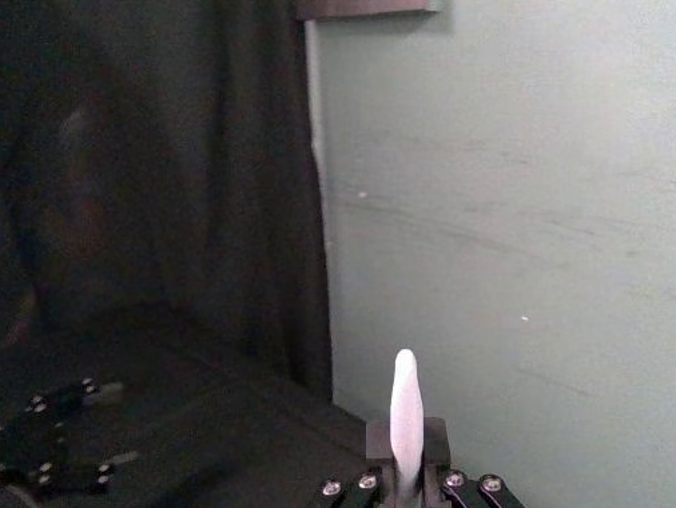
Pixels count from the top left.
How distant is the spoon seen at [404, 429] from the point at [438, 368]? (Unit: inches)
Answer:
32.7
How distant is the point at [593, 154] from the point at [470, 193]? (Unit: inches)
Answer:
7.6
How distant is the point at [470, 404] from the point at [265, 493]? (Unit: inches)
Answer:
19.0
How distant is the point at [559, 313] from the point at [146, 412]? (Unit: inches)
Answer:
22.7
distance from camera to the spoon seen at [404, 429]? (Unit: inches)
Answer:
5.8
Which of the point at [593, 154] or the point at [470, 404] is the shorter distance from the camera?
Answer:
point at [593, 154]
